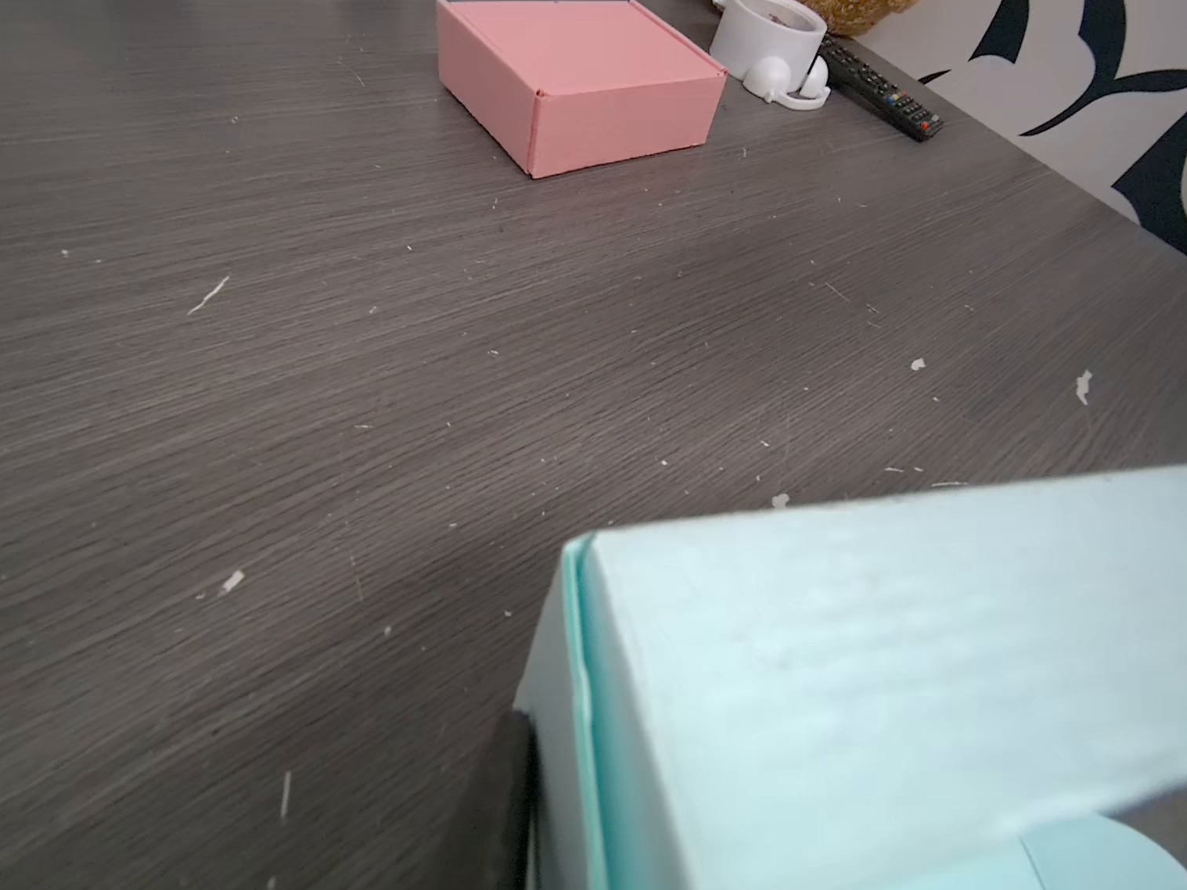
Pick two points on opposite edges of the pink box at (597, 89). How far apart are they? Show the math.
True size ~ 17.4 cm
Endpoints: (448, 88), (721, 90)
Size in pixels = sqrt((721 - 448)**2 + (90 - 88)**2) = 273 px
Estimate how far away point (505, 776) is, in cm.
7.5
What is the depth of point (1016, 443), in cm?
26.3
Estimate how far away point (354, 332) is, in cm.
21.3
